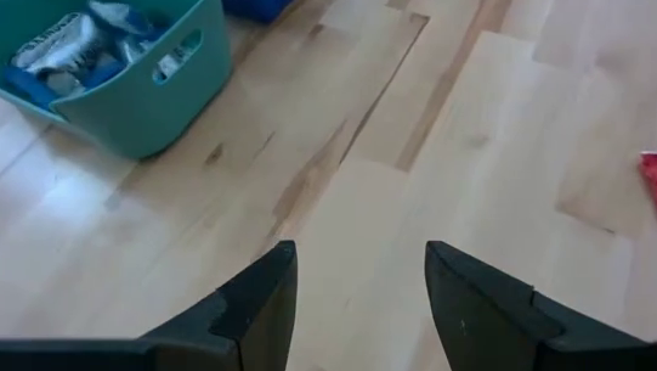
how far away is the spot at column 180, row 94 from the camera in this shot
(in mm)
260 millimeters
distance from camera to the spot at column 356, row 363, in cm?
19.9 centimeters
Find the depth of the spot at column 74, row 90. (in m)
0.301 meters
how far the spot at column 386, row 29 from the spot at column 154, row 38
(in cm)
18.9 centimeters
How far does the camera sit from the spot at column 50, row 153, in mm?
290 millimeters
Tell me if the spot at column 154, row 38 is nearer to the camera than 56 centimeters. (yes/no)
yes
